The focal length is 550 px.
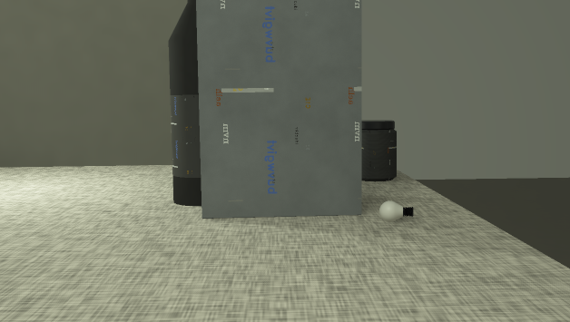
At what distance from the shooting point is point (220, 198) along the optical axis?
2.228 ft

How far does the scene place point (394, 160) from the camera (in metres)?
0.98

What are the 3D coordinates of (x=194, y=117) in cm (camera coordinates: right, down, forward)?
(-12.4, -6.0, 75.0)

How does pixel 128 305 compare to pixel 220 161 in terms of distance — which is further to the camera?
pixel 220 161

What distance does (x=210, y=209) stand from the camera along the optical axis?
0.68 meters

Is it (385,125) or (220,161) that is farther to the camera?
(385,125)

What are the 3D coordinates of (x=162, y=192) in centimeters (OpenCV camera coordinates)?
(-19.7, 5.1, 88.1)

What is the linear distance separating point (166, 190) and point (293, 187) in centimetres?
29.9

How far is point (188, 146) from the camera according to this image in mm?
756

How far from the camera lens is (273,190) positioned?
68.1cm

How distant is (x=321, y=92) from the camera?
2.200 feet

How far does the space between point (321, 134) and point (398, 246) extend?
0.19m

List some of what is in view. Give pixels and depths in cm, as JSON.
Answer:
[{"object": "bulb", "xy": [394, 211], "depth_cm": 63.8}, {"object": "box", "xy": [280, 102], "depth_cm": 66.9}, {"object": "jar", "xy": [378, 151], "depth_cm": 95.8}]

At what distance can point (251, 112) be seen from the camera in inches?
26.35

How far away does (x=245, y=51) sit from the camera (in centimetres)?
66.1

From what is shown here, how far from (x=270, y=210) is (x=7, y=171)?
76.6 cm

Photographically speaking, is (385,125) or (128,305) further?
(385,125)

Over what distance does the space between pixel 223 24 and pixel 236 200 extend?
0.712ft
